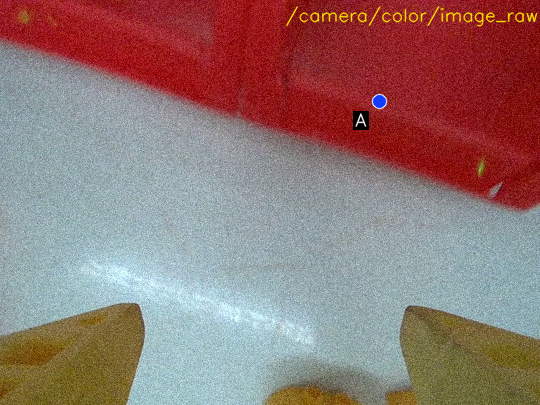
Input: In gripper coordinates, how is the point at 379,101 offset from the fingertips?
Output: Approximately 3.7 cm to the right, 5.2 cm up and 4.9 cm forward.
